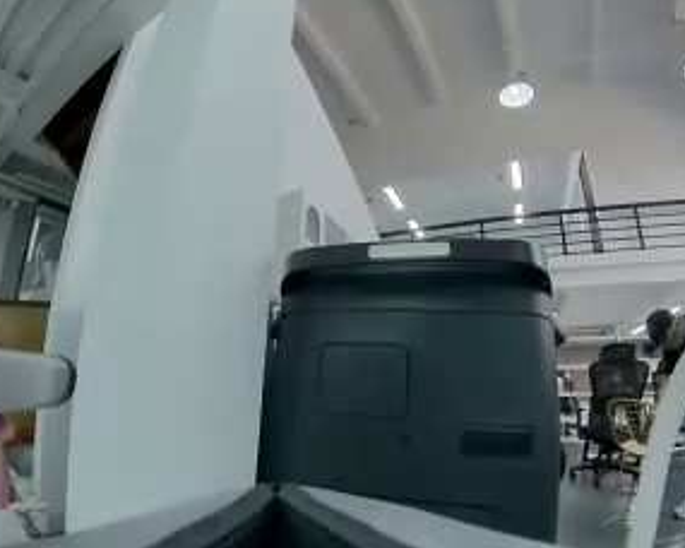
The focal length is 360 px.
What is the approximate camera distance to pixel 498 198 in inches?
262.62

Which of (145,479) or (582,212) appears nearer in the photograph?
(145,479)

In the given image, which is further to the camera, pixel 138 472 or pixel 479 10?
pixel 479 10

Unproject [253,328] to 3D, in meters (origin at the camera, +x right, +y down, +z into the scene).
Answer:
(-0.150, 0.091, 0.596)

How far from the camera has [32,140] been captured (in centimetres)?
214.8

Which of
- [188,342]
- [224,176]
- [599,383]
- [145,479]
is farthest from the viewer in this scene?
[599,383]

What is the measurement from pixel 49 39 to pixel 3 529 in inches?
102.55

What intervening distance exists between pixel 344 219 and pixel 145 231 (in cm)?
266.6

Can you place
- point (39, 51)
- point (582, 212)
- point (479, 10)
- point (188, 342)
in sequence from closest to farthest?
point (188, 342)
point (39, 51)
point (479, 10)
point (582, 212)

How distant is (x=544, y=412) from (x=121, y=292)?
694mm

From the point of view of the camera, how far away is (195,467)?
1.457ft

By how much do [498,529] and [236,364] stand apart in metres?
0.506

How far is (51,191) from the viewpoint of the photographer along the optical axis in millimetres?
2742

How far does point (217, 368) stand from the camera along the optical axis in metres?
0.509

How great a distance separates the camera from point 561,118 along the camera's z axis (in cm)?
573.4

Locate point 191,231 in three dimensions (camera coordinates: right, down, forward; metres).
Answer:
(-0.215, -0.064, 0.491)

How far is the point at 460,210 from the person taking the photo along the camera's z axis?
7010 millimetres

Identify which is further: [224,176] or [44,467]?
[44,467]

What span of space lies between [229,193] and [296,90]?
260.5 cm

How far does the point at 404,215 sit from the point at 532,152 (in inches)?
107.34

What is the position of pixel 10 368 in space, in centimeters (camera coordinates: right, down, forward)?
(-13.4, 3.7, 10.7)

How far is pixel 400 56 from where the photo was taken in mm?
5640

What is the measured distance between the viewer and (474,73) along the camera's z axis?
18.928ft
